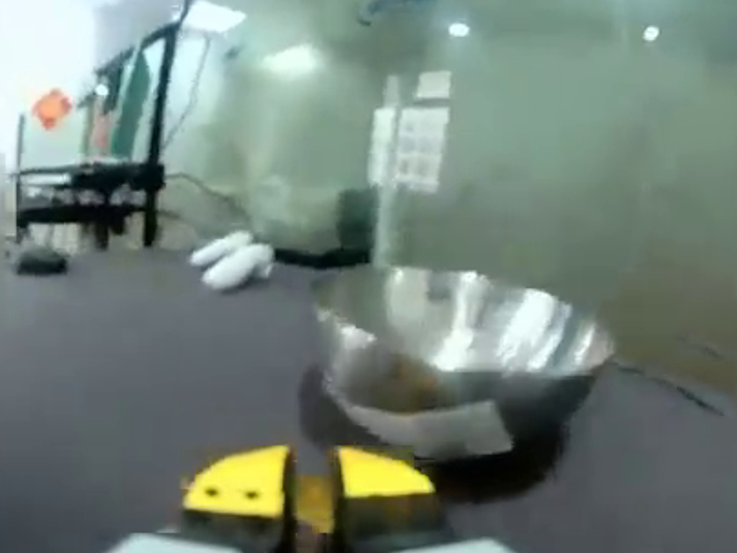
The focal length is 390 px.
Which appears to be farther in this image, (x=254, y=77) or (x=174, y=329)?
(x=254, y=77)

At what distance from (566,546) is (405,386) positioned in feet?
0.447

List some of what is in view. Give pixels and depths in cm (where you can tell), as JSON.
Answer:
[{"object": "yellow candy", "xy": [307, 504]}, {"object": "counter", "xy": [97, 435], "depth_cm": 17.2}, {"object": "bowl", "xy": [462, 353], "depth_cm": 28.6}]

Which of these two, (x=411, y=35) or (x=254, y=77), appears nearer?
(x=411, y=35)

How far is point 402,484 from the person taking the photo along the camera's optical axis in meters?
0.085

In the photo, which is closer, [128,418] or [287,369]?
[128,418]

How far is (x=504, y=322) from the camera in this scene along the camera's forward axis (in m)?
0.290

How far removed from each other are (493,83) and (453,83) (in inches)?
2.87

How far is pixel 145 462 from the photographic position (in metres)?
0.167

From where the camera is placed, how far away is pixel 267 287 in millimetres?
526

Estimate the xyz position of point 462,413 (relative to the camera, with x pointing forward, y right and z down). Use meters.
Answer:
(0.154, 0.041, 0.058)

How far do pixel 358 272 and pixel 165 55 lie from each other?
0.814 m

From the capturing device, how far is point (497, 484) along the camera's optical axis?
0.658ft

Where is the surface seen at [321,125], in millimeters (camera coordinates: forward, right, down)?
(771, -93, -324)

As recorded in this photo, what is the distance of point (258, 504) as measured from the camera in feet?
0.233

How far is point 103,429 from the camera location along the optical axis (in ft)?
0.587

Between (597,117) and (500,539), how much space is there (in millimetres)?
503

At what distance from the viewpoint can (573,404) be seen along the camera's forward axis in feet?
0.567
